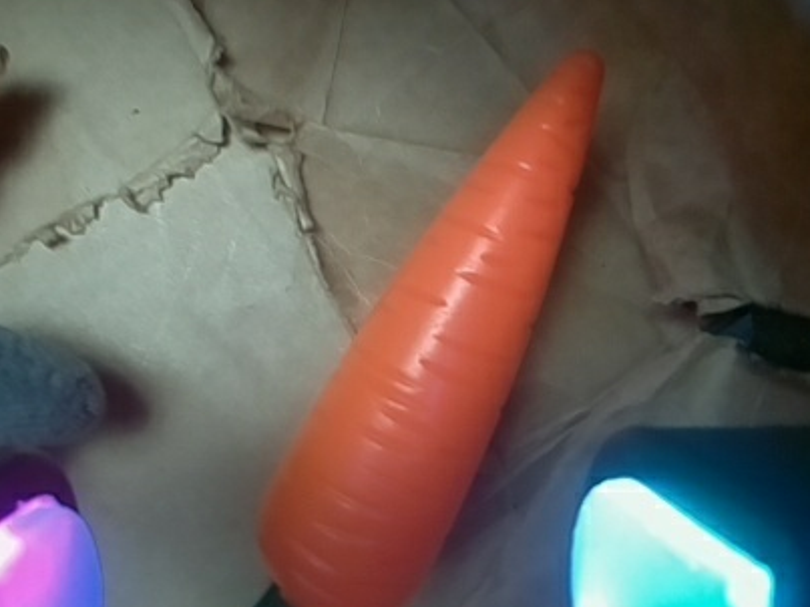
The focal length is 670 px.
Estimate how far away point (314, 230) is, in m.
0.130
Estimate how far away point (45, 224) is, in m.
0.134
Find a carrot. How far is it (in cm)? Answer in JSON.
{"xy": [370, 487], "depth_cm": 9.7}
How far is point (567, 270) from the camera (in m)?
0.123
